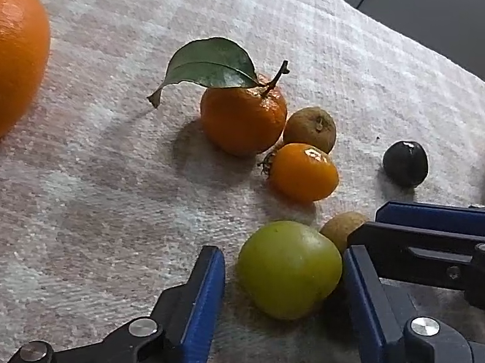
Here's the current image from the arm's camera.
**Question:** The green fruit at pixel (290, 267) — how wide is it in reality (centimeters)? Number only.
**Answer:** 3.2

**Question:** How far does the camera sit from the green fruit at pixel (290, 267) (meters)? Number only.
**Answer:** 0.112

